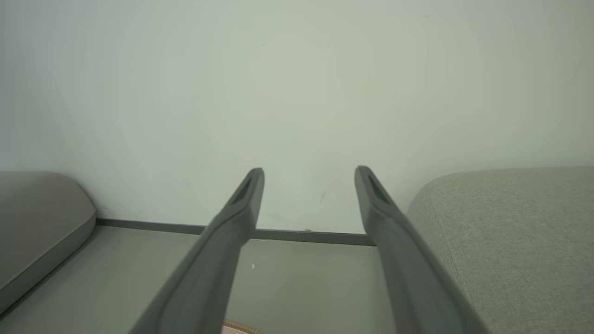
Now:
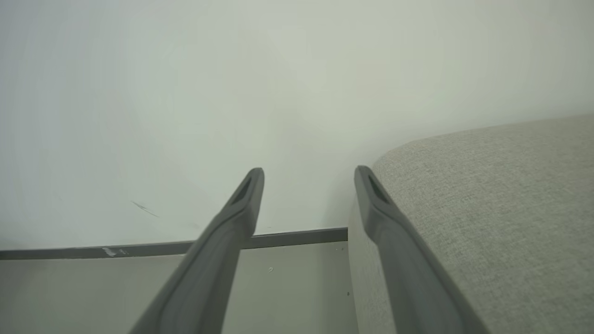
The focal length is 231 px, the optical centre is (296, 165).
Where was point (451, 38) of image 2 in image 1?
[489, 106]
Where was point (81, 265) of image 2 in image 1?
[185, 237]
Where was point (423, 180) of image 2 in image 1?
[456, 197]
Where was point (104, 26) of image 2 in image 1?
[259, 84]
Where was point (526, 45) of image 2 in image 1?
[547, 113]
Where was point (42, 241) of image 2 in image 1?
[160, 216]
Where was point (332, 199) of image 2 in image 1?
hidden
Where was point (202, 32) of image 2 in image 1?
[319, 92]
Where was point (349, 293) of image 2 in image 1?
hidden
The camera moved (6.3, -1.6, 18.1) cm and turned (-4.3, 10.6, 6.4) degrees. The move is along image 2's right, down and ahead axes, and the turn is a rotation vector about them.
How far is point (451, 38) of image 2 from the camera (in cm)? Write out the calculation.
Same point in image 1: (489, 106)
Lens distortion: small
With the camera's turn undone = (489, 106) rotated by (4.3, -10.6, -6.4) degrees = (421, 78)
Disparity in y = 78 − 38 = 40 px
Pixels from centre = 78 − 165 = -87 px
Depth = (focal length × move down − pixels from centre × move ahead) / disparity = (231 × (-1.6) − (-87) × 18.1) / 40 = (-369.6 − (-1574.7)) / 40 = 1205.1 / 40 = 30.1 cm
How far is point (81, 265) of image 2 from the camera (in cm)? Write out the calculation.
Same point in image 1: (185, 237)
Lens distortion: too large to triangulate
Depth ≈ 64.0 cm
